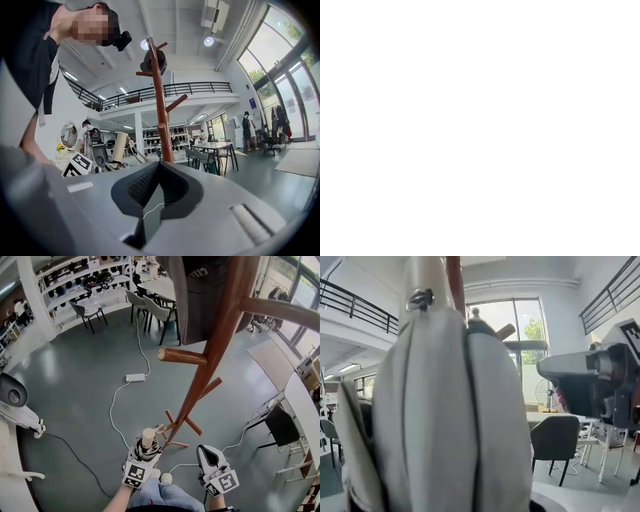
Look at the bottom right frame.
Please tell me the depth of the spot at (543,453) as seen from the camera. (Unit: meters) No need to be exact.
1.03 meters
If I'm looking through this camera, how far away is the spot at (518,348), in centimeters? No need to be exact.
450 centimeters
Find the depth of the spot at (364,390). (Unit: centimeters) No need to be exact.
490 centimeters
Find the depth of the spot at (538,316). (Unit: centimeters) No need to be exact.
461 centimeters
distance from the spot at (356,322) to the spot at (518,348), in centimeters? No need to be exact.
455 centimeters
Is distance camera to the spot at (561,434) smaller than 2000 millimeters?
Yes
